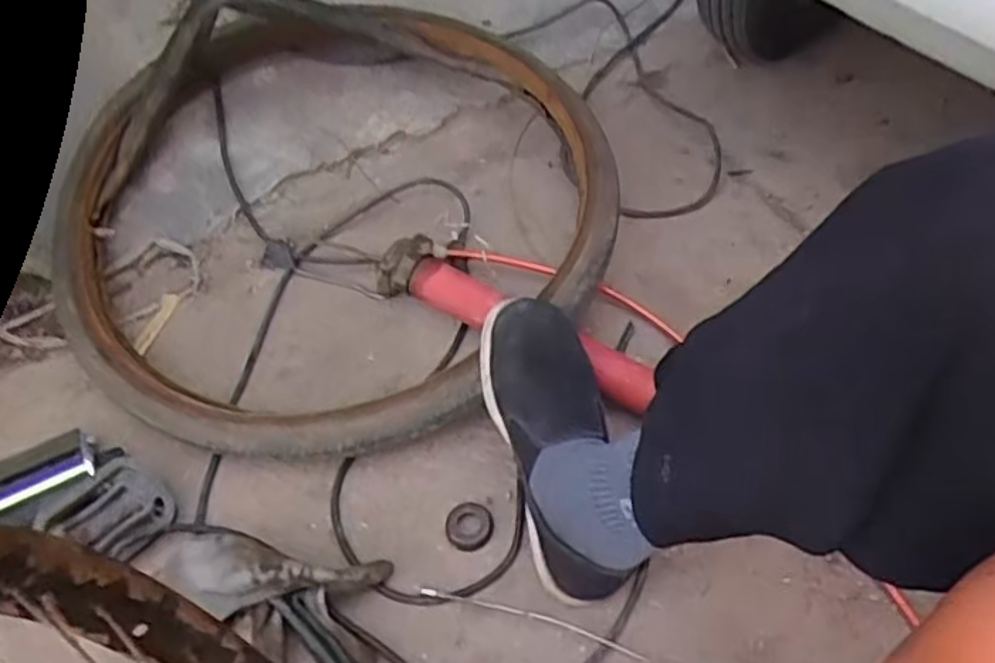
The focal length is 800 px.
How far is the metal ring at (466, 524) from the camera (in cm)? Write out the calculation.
Edges: (469, 501), (469, 552)
Real size ≈ 4.4 cm
Size in the image = 552 − 501 = 51 px
Depth = focal length × real size ÷ size in the image = 800 × 4.4 ÷ 51 = 69.0 cm
